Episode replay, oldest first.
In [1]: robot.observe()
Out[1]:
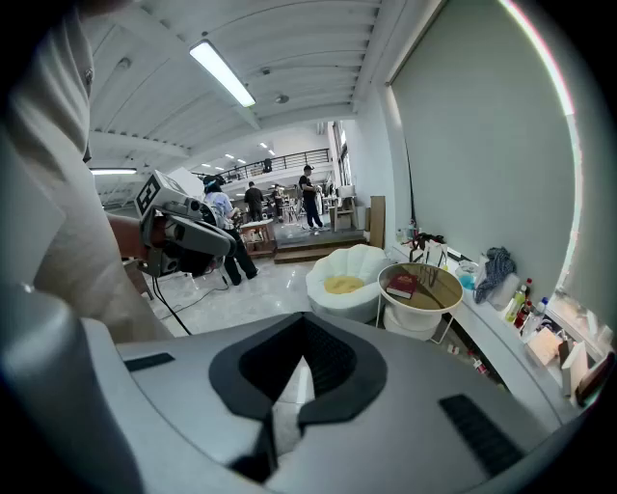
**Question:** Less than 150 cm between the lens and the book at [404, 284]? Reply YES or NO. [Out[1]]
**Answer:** YES

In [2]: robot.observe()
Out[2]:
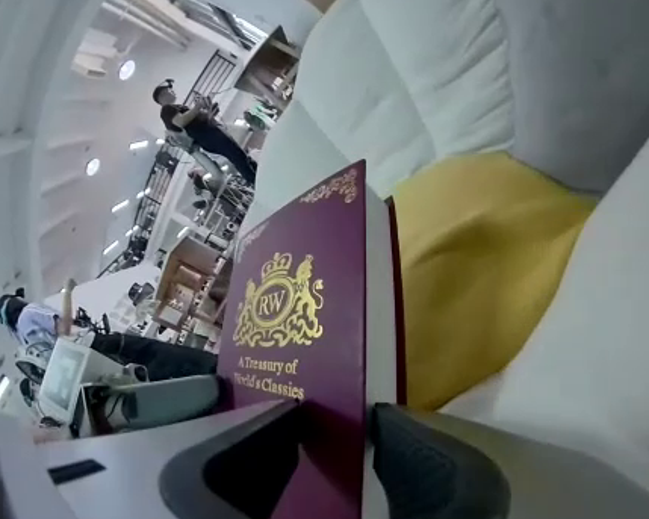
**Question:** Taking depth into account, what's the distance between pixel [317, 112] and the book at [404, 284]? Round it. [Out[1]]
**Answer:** ~334 cm

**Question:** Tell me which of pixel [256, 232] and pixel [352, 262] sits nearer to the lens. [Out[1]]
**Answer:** pixel [352, 262]

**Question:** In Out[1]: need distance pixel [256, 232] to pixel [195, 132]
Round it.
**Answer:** ~255 cm

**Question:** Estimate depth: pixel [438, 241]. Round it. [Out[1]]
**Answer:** ~117 cm

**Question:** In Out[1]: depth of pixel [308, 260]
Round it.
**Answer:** ~267 cm

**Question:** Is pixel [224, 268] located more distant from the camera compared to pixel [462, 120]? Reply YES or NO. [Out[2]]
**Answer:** YES

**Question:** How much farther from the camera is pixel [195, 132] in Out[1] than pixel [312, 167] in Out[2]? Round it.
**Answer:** 171 cm

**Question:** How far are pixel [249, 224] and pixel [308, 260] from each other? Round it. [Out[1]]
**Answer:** ~149 cm

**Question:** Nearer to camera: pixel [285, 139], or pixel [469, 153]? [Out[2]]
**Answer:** pixel [469, 153]

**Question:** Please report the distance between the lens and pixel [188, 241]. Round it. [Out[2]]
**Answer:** ~198 cm

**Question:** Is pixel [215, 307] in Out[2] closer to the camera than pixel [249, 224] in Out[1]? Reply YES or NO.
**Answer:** YES

